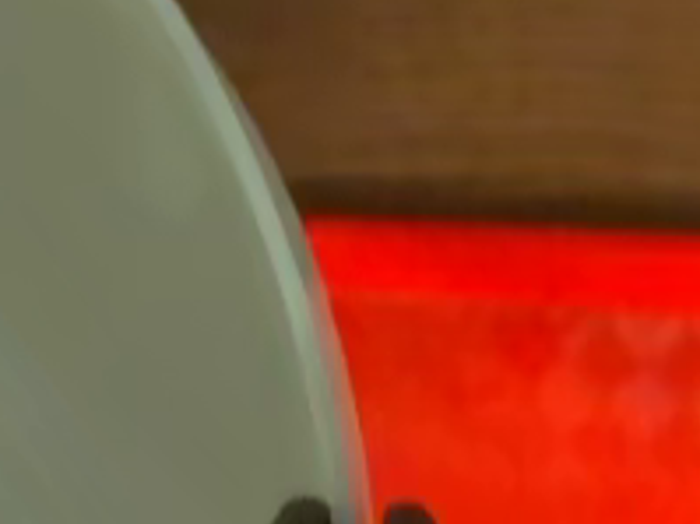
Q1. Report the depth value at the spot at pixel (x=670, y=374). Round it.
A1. 26 cm

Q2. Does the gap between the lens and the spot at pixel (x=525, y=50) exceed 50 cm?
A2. no

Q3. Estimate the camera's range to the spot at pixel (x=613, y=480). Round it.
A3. 26 cm

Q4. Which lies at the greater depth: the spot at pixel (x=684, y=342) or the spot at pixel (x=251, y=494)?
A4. the spot at pixel (x=684, y=342)

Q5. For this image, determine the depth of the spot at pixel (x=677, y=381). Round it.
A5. 26 cm

